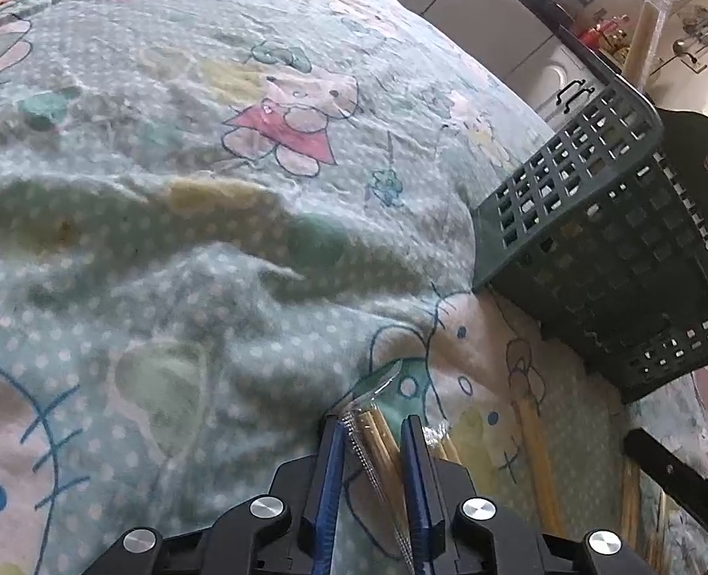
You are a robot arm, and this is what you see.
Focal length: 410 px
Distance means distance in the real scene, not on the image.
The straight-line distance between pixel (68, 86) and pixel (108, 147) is 1.7 inches.
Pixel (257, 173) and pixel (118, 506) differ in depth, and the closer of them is pixel (118, 506).
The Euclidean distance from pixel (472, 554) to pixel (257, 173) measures 5.5 inches.
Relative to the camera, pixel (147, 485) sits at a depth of 3.1 inches.
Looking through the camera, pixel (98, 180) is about 4.2 inches away.
